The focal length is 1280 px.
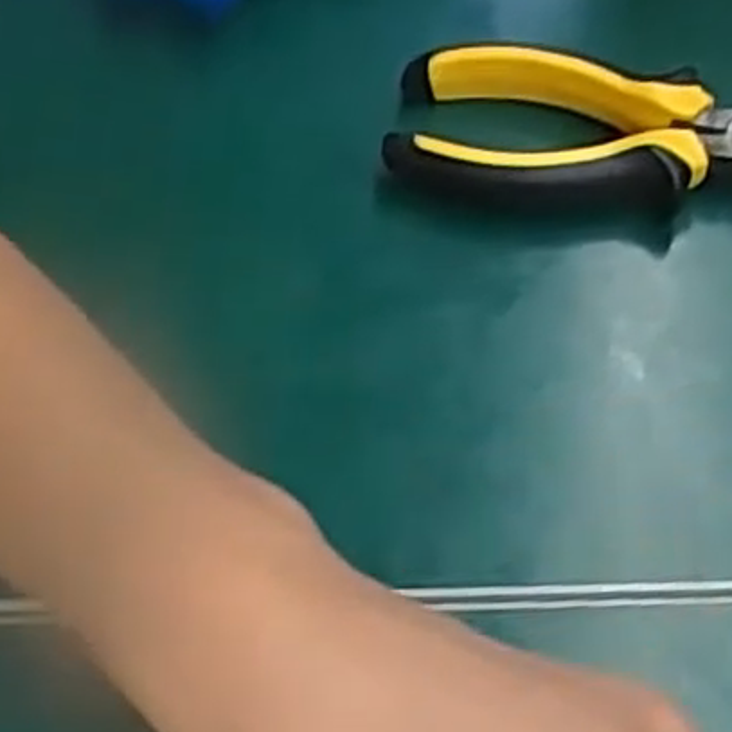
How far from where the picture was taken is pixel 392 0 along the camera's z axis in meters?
0.42

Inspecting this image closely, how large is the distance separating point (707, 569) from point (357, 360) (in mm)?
111

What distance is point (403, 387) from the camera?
0.35 m

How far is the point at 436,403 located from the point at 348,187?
0.08 metres

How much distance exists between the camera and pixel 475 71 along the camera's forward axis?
0.39m

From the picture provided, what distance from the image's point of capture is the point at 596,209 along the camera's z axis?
1.210 ft

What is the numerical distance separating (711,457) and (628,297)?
0.179ft

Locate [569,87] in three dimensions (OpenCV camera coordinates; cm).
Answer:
(6.0, -8.3, 37.8)

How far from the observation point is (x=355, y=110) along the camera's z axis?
0.39 m

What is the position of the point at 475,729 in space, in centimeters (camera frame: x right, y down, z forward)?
(1.9, 6.2, 21.7)

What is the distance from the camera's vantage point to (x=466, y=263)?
1.192 ft

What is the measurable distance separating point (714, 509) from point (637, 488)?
2.0 centimetres

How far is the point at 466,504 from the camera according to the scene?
1.090 ft

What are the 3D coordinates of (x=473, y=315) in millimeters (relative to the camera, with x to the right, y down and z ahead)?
(30, -14, 355)

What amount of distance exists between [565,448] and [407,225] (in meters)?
0.08

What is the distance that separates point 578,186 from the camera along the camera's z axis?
0.36 m

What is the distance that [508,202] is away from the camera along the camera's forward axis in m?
0.37
